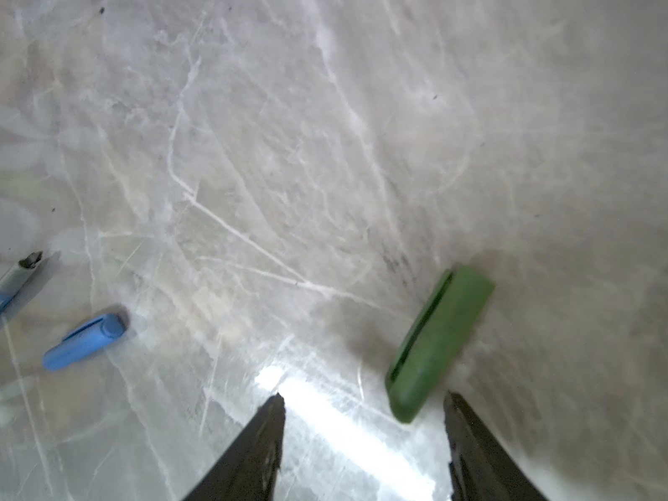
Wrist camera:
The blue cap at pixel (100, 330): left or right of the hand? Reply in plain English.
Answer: Easy: left.
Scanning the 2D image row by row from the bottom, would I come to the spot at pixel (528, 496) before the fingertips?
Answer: Yes.
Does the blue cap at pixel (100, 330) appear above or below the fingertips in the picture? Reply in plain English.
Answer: The blue cap at pixel (100, 330) appears above the fingertips in the picture.
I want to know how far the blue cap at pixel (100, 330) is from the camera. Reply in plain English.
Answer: Somewhere near 156 millimeters.
